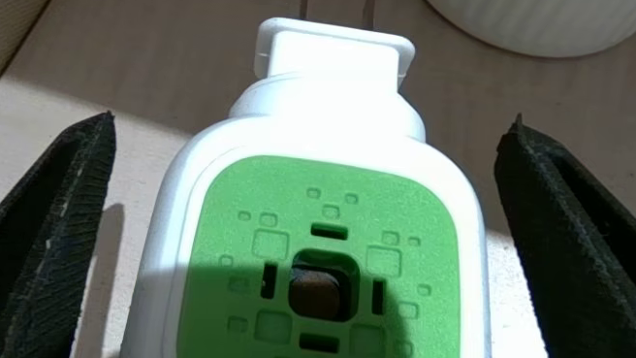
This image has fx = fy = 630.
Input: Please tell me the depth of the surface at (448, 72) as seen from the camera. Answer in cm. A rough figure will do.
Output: approx. 20 cm
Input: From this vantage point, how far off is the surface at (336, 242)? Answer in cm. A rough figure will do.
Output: approx. 9 cm
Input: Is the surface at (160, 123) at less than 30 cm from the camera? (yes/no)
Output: yes
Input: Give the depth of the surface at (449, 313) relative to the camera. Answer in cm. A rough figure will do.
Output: approx. 8 cm
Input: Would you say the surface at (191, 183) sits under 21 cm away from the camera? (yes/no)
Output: yes
